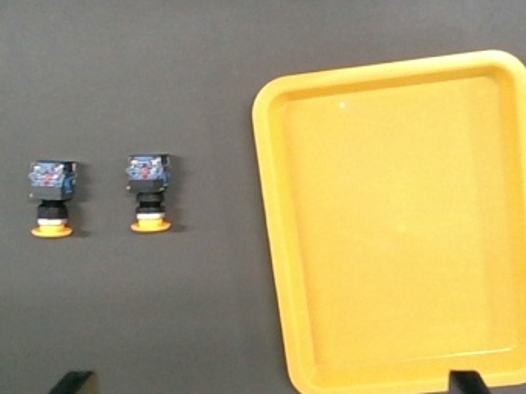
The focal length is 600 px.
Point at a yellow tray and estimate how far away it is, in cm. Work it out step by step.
Pixel: (397, 165)
Endpoints: (388, 63), (419, 391)
Size in the image = sqrt((419 - 388)**2 + (391 - 63)**2) = 329 px
Physical size ~ 33.1 cm
Depth = focal length * physical size / size in the image = 600 * 33.1 / 329 = 60.4 cm
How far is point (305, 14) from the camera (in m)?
0.59
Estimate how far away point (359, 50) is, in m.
0.59
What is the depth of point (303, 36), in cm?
59.3
